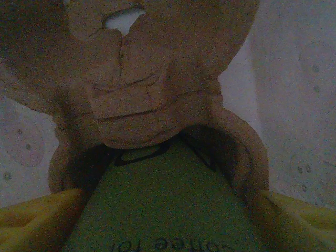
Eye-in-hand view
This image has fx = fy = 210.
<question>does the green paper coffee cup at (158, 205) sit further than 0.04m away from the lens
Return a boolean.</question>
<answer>true</answer>
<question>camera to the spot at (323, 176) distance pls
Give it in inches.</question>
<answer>5.6in</answer>
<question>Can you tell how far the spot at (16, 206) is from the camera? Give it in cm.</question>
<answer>6.9cm</answer>
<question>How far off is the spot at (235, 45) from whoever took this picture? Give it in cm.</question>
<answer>6.8cm</answer>
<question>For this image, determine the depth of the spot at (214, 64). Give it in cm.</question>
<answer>7.2cm</answer>
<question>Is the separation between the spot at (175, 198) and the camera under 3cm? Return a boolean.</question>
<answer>false</answer>
